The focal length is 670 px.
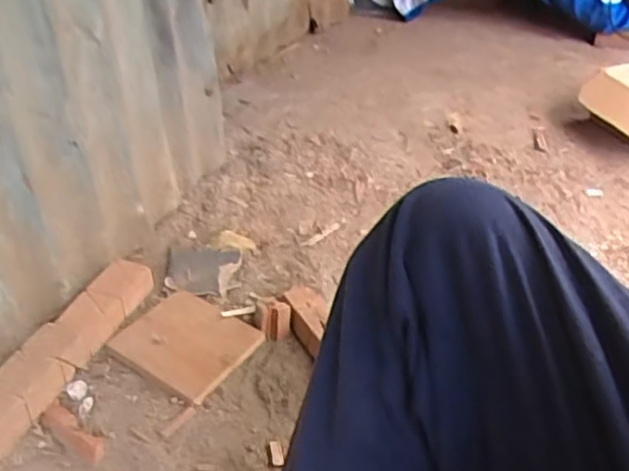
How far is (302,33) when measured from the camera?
165.5 cm

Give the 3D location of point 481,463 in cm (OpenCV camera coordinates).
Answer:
(9.0, 12.3, 35.8)

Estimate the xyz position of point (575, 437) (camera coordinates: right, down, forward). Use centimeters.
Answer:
(13.5, 10.4, 34.3)

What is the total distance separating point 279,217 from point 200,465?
0.434m

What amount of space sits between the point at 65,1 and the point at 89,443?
46.1cm

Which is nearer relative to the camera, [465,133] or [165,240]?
[165,240]

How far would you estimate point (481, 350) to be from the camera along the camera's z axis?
0.358 metres

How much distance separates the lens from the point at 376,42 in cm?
161.1

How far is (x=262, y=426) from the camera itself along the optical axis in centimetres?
71.5

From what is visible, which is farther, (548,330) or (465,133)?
(465,133)

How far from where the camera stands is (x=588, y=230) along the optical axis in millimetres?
1059

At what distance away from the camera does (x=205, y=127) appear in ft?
3.432

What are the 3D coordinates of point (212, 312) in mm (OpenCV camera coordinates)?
(-125, 96, 823)

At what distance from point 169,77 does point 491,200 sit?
63.8 cm

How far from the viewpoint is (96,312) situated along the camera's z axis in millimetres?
767

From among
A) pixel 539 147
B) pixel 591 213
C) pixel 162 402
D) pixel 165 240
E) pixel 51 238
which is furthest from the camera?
pixel 539 147

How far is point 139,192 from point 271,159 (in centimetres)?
27.3

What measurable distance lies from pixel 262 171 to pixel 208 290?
0.313m

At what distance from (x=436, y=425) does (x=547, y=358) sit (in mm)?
70

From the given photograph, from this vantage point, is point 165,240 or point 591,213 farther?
point 591,213

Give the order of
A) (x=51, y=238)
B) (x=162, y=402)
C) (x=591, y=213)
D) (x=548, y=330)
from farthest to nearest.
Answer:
(x=591, y=213) → (x=51, y=238) → (x=162, y=402) → (x=548, y=330)

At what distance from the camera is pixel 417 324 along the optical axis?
372 millimetres

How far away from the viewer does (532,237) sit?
1.252 feet
